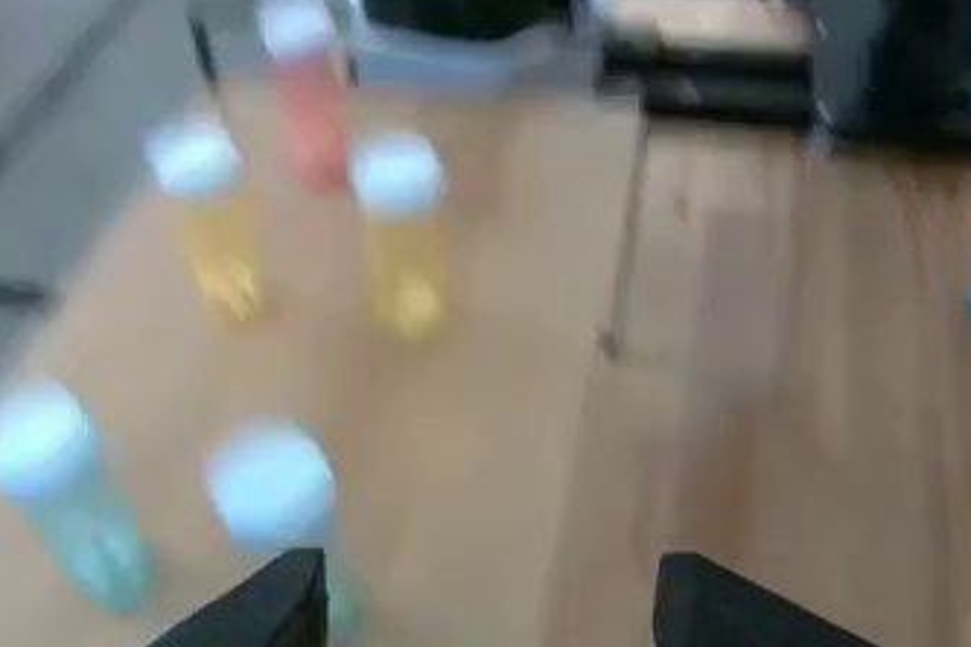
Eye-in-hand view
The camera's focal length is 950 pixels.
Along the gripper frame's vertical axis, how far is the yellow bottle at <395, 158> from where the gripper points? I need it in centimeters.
3.6 up
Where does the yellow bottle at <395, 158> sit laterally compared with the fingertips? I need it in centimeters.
1.9 to the left
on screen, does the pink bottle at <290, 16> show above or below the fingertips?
above
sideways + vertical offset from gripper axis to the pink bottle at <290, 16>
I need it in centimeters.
5.9 to the left, then 8.1 up
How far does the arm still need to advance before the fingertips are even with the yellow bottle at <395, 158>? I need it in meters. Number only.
0.196
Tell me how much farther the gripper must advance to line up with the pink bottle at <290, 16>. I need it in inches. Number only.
10.8
